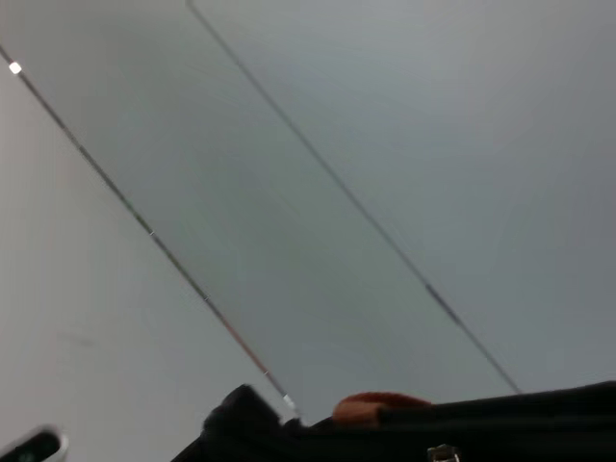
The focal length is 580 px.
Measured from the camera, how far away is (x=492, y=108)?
1.437 ft

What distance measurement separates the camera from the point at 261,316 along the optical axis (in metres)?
0.783

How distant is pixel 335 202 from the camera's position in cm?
58.6

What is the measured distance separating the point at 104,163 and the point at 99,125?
2.54 inches

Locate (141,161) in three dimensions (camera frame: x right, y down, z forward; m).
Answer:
(-0.230, -0.094, 0.777)

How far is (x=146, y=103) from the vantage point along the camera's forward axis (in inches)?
27.71

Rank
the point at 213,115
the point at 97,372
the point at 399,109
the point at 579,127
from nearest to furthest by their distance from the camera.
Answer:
the point at 579,127 < the point at 399,109 < the point at 213,115 < the point at 97,372

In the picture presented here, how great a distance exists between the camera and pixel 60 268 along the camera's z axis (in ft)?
2.630

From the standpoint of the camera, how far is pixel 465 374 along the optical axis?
0.593 meters

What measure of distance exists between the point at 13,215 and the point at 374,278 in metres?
0.517

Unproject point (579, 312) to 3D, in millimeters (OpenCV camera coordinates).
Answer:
(216, 65, 479)

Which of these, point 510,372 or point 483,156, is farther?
point 510,372

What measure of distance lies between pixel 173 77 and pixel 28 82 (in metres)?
0.339

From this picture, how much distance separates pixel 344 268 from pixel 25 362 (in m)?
0.436

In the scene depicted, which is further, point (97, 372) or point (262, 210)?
point (97, 372)

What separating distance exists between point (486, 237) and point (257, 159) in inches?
10.24

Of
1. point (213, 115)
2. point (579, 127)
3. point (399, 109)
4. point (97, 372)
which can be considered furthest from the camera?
point (97, 372)

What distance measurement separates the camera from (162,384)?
31.50 inches

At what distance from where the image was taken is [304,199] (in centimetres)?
61.3

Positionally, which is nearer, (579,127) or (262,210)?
(579,127)

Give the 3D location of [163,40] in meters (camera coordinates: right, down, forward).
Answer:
(-0.162, -0.205, 0.628)

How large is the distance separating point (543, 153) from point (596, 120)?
0.141 feet

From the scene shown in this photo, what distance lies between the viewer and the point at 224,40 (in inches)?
22.55
